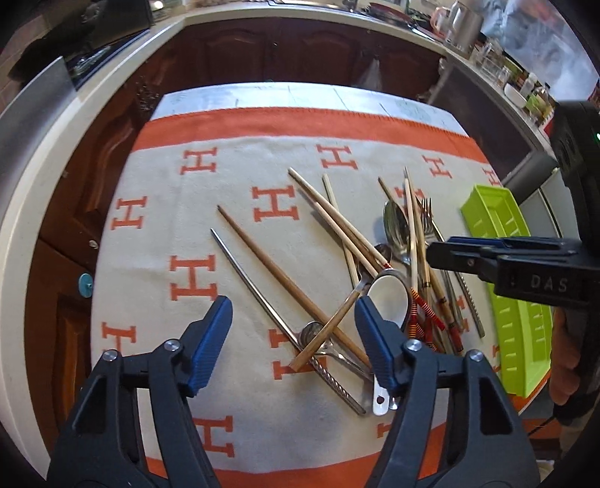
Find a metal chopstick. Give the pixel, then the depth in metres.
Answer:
[255, 291], 0.196 metres

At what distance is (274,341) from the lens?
0.179m

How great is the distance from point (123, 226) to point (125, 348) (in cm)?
13.4

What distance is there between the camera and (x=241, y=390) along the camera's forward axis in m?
0.156

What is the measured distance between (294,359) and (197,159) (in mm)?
246

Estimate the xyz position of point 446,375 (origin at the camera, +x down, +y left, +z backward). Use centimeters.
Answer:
(5.3, -5.7, -6.1)

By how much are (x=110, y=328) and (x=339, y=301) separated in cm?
22.9

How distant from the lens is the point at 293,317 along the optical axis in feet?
0.625

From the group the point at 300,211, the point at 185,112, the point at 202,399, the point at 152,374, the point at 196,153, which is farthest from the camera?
the point at 185,112

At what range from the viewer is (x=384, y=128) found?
327mm

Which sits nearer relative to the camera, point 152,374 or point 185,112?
point 152,374

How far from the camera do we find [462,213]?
266mm

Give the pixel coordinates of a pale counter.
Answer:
(45,188)

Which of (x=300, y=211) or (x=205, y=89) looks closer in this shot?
(x=300, y=211)

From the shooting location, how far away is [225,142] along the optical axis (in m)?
0.277

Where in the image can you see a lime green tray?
(525, 338)

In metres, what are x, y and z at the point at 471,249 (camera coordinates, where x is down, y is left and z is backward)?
(0.010, -0.126, -0.128)

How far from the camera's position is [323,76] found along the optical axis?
78.0 centimetres

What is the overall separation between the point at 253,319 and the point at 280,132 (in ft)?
0.778

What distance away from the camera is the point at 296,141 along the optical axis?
287 mm

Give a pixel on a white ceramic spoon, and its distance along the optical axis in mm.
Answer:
[388, 297], 189 mm
